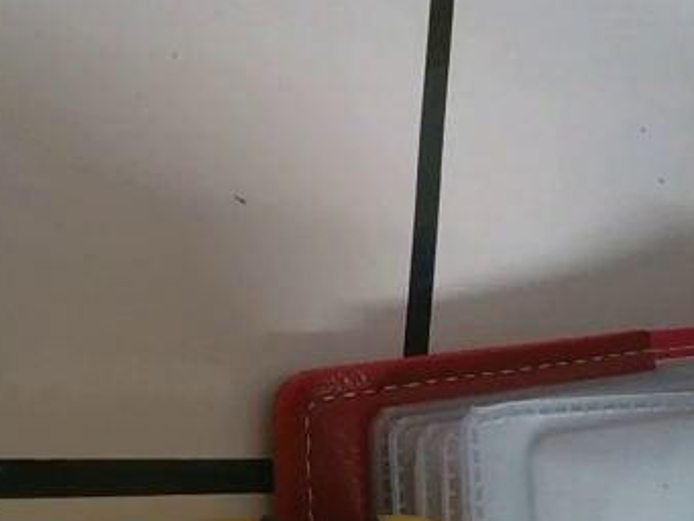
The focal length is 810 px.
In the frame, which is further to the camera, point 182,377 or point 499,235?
point 499,235

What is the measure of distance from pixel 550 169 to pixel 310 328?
4.5 centimetres

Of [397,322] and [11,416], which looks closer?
[11,416]

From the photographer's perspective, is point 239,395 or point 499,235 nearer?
point 239,395

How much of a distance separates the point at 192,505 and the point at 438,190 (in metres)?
0.051

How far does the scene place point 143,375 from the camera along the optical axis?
0.285ft

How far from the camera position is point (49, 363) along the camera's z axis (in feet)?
0.269

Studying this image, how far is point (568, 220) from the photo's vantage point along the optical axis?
12.1cm

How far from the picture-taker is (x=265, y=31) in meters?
0.096

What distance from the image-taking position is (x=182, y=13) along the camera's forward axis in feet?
0.297

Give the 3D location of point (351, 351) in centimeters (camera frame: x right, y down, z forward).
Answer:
(0.0, 1.1, 10.1)

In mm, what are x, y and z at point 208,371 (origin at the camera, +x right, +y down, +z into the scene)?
(-16, 13, 91)

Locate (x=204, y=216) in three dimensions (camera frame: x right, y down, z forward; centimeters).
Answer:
(-1.6, -0.5, 9.1)

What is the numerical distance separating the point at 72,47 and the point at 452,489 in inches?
2.54

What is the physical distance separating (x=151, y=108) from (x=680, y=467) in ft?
0.261

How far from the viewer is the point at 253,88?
9.5 centimetres

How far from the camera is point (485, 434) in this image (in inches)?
3.68

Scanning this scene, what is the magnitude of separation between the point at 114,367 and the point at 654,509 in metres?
0.069

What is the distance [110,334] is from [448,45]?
5.9 centimetres

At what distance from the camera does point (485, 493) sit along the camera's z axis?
93mm

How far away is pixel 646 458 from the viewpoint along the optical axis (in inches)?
4.05
